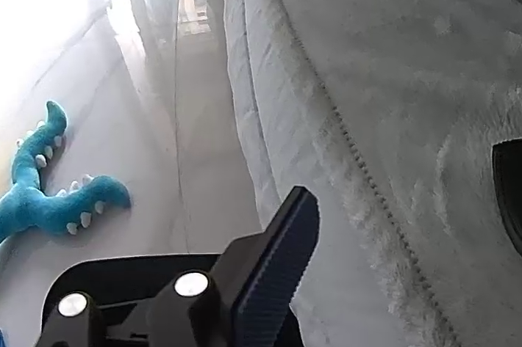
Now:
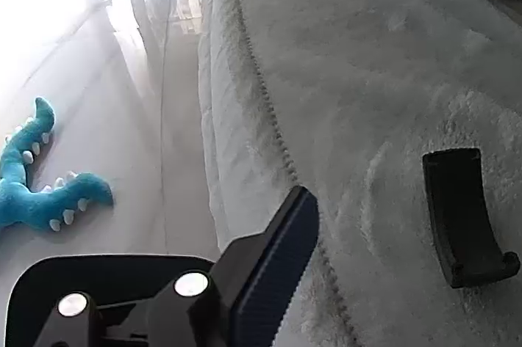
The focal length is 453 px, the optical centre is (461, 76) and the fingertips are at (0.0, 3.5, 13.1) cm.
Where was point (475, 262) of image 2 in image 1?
out of view
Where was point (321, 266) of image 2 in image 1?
[402, 250]
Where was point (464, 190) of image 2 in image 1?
out of view
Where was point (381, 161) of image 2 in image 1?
[447, 152]
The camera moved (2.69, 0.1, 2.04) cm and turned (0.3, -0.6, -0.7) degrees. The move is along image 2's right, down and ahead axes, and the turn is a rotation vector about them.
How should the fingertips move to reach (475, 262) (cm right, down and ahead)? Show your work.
Same point in image 1: out of view, so can't triangulate
Depth by eye ≈ 13.7 cm
Right of the camera ≈ 0.5 cm
Down from the camera ≈ 6.0 cm
Offset = (right, down, depth) - fingertips = (0.5, 6.0, 13.7) - (0.0, 3.5, 13.1) = (0.5, 2.5, 0.6) cm
If I closed now, would that point be between the fingertips? no
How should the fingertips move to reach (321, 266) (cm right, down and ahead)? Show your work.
Same point in image 1: (402, 250)
Lens distortion: too large to triangulate
Depth by eye ≈ 14.1 cm
Right of the camera ≈ -4.8 cm
Down from the camera ≈ 6.6 cm
Offset = (right, down, depth) - fingertips = (-4.8, 6.6, 14.1) - (0.0, 3.5, 13.1) = (-4.8, 3.1, 1.0) cm
If I closed now, would that point be between the fingertips? no
